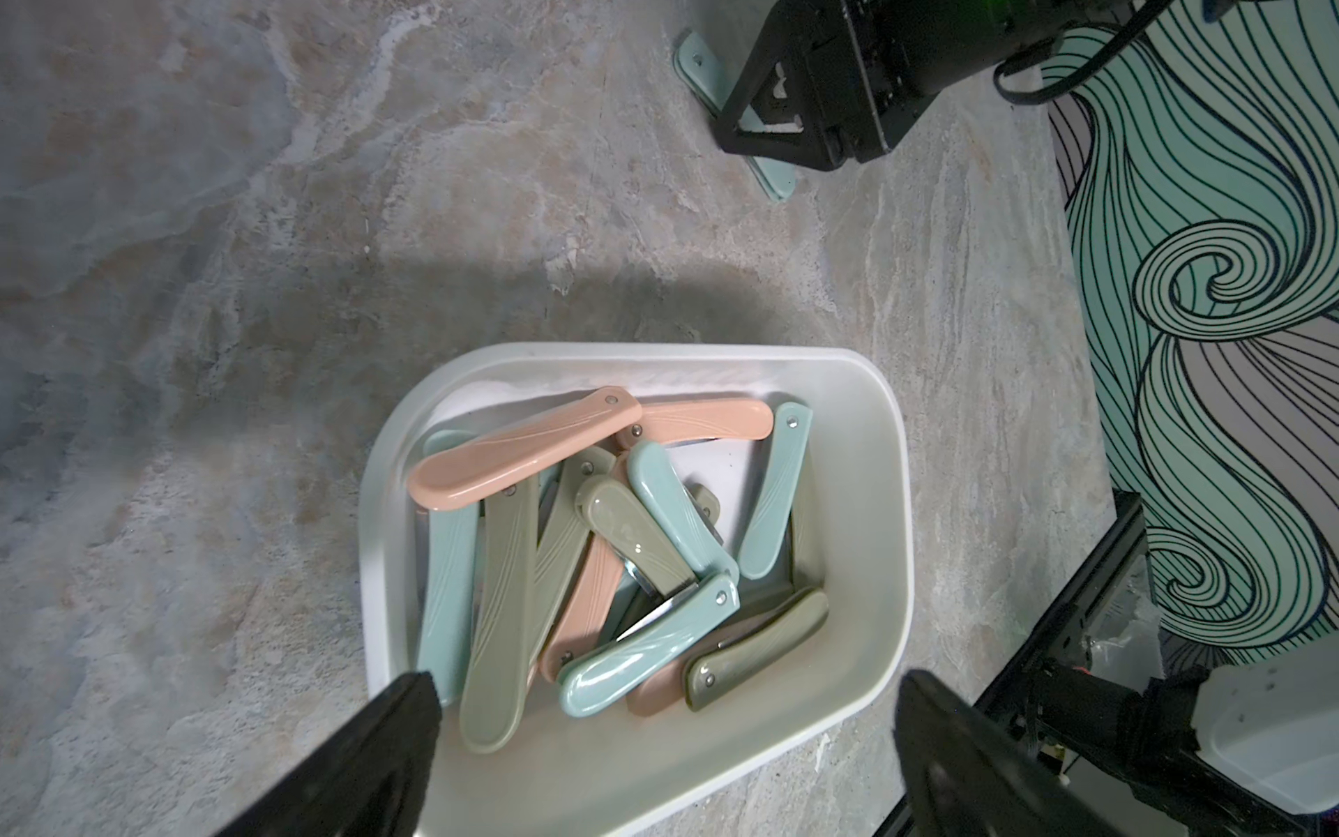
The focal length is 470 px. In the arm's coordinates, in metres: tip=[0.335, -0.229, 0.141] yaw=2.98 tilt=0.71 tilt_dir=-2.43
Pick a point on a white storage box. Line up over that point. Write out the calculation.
White storage box: at (597, 774)
Going straight down, the gripper lands at: (534, 575)
Offset right in the picture ≈ 0.023 m
Offset up in the picture ≈ -0.072 m
Picture right, in the arm's axes = (cos(yaw), sin(yaw)) = (cos(2.98), sin(2.98)) = (-0.987, 0.161)
Picture up, in the arm's axes = (-sin(yaw), cos(yaw)) = (-0.161, -0.987)
Move = offset right × picture right + offset up × picture up = 0.023 × (-0.987, 0.161) + (-0.072) × (-0.161, -0.987) = (-0.011, 0.075) m
New position = tip + move = (0.335, -0.229) + (-0.011, 0.075) = (0.324, -0.154) m
Length of the move = √((-0.011)² + 0.075²) = 0.076 m
Lined up before the move (within 0.02 m)? 0.076 ≥ 0.02, so no
